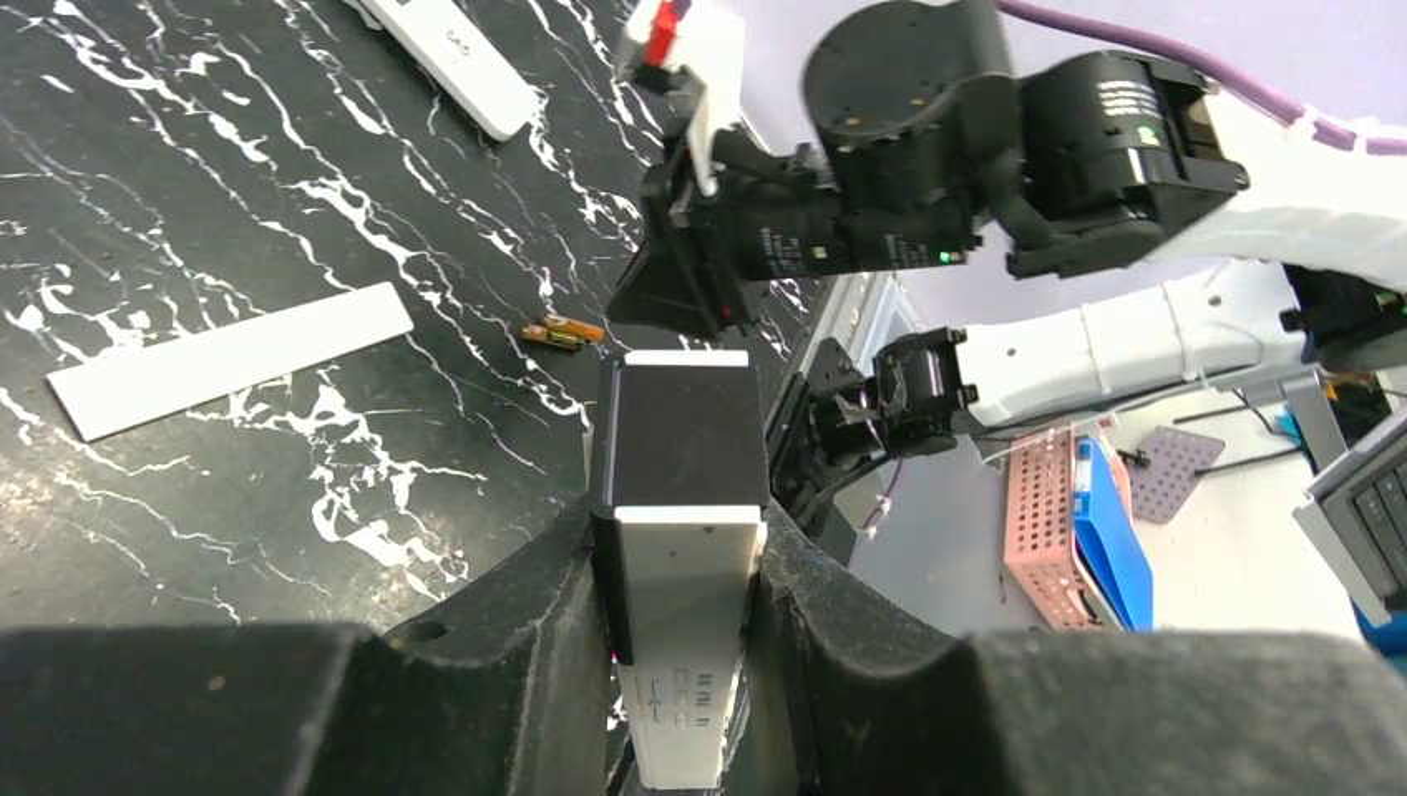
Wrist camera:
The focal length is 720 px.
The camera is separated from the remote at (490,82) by 45 cm.
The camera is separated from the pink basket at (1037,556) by 80 cm.
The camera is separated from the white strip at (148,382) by 29 cm.
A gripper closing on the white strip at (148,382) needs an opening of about 3 cm.
